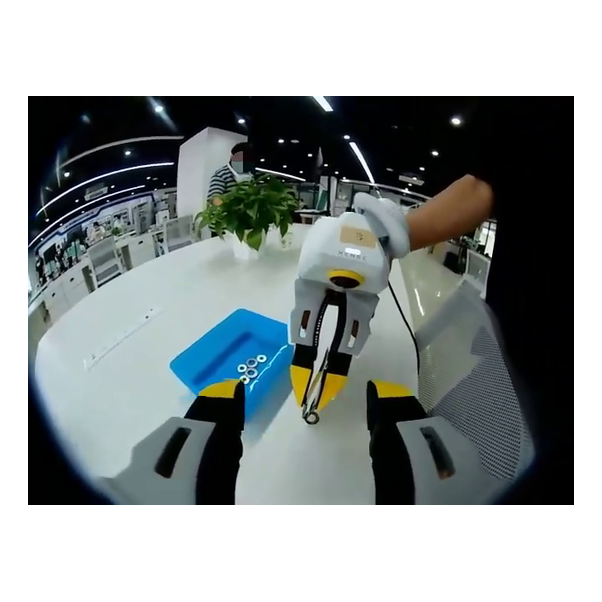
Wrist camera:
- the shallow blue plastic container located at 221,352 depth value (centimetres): 27.2
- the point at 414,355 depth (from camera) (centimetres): 30.0
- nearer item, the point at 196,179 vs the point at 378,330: point at 378,330
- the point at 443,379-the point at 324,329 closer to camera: point at 443,379
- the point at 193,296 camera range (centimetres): 43.0
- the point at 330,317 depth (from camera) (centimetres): 40.1
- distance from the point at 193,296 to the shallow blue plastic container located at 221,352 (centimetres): 24.8
